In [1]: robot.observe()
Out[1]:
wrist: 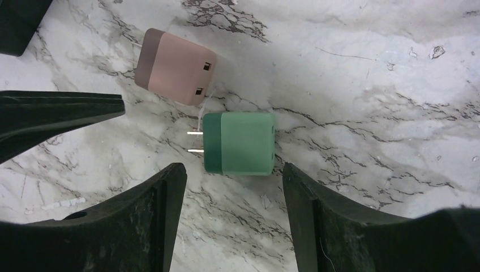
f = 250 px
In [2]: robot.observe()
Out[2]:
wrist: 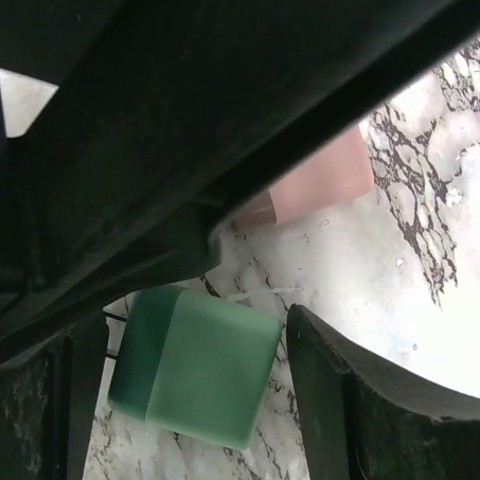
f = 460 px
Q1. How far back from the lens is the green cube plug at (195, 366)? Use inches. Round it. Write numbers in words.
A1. Five inches.

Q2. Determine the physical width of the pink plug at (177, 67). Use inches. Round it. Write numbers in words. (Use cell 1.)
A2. Two inches.

